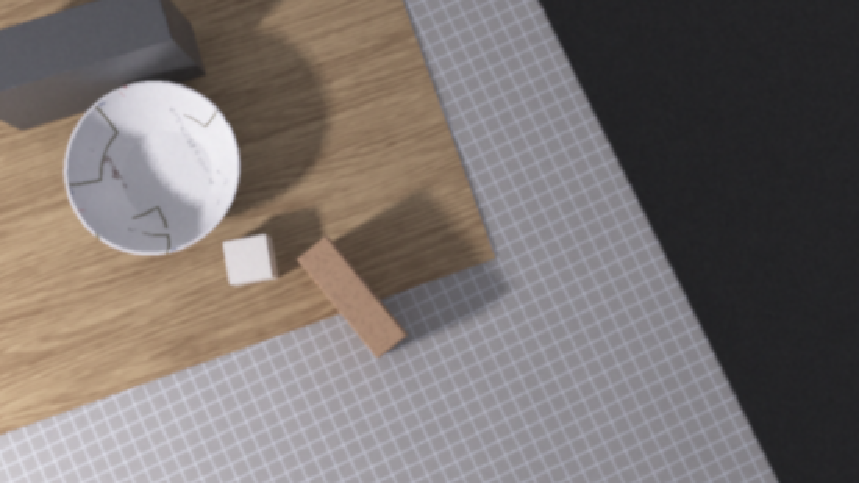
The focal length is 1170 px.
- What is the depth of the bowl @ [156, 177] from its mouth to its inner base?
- About 0.056 m.
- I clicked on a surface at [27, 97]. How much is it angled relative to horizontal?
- About 90 degrees.
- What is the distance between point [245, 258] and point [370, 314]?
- About 0.123 m.
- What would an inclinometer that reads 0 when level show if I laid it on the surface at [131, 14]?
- About 0 degrees.
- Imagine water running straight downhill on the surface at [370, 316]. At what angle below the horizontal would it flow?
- About 0 degrees.
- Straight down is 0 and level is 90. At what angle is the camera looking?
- About 4 degrees.
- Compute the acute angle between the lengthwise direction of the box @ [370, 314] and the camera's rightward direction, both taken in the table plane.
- About 51 degrees.
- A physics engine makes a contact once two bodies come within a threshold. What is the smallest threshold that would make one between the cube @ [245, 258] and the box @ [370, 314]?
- About 0.026 m.
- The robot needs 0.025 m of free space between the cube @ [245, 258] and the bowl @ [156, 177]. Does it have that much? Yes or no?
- No.
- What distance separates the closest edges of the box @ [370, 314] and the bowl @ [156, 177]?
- About 0.073 m.
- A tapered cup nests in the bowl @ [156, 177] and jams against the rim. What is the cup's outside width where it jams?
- About 0.145 m.
